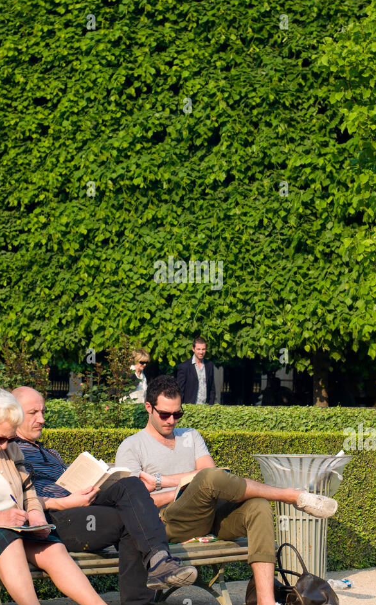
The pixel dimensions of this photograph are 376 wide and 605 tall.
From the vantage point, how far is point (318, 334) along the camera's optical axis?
13.0 metres

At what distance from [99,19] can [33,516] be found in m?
10.4

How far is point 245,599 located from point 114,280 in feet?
25.9

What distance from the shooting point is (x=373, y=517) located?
8.35m

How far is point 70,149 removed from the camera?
14409mm

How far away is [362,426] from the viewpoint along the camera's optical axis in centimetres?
1189

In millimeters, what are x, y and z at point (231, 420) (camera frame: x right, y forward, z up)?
(503, 12202, -1385)

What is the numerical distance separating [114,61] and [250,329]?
13.6ft

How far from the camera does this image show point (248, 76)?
13.5m

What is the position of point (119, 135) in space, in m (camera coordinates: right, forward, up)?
(-0.92, 14.03, 2.24)

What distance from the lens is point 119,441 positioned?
24.0 feet

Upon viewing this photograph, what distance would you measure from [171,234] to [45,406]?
3.60 metres

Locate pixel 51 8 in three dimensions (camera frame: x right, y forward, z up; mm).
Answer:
(-1939, 14801, 4165)

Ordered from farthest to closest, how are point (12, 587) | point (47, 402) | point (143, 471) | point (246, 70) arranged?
point (246, 70) → point (47, 402) → point (143, 471) → point (12, 587)

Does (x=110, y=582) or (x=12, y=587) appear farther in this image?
(x=110, y=582)

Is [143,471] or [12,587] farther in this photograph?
[143,471]

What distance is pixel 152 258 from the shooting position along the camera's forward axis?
45.3ft

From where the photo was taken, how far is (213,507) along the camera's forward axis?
606 centimetres

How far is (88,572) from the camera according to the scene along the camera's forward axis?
549cm

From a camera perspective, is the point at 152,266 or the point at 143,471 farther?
the point at 152,266

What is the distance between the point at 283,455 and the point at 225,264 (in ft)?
23.8

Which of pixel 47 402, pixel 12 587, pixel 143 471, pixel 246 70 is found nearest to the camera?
pixel 12 587

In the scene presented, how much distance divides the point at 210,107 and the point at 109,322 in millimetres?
3132
